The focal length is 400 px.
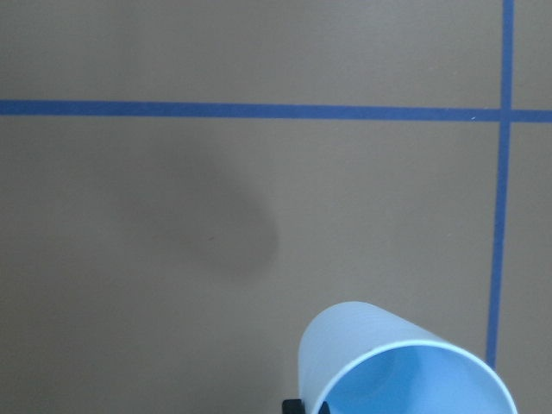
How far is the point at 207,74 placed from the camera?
28.3 cm

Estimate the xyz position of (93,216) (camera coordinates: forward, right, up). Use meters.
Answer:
(0.281, -0.128, -0.006)

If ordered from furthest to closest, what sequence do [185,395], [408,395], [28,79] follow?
[185,395]
[28,79]
[408,395]

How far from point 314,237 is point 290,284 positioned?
40mm

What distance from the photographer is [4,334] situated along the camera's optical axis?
0.280 m

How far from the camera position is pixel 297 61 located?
0.959 feet

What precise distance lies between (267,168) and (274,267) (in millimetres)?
75

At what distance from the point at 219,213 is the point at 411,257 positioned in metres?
0.157

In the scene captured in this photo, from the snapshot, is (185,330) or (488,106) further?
(488,106)

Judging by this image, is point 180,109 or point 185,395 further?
point 185,395

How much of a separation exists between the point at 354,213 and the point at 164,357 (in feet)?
0.591

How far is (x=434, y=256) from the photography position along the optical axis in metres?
0.324

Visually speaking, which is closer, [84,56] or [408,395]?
[408,395]

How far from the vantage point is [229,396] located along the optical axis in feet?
1.013

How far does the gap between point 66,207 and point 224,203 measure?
109mm

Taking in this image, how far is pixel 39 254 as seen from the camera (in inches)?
10.97

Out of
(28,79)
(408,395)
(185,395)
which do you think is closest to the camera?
(408,395)

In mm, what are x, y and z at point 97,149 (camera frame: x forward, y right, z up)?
(278, -123, 41)

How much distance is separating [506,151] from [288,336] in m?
0.231

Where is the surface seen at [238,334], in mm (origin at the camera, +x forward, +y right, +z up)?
(305, -29, -96)

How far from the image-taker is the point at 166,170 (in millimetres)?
286

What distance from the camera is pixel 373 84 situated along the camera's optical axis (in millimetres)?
303

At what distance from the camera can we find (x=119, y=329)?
29.2 cm
